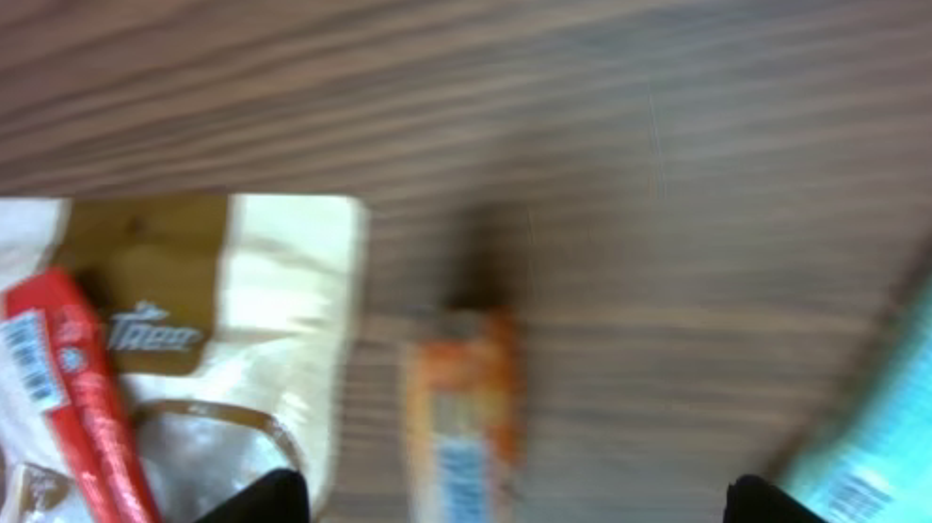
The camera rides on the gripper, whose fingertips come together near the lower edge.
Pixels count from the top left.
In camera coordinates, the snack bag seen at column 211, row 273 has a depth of 207 millimeters.
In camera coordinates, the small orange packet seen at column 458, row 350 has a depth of 166 millimeters.
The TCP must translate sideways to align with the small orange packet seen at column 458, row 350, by 18 millimeters to the left.
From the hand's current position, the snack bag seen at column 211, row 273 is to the left.
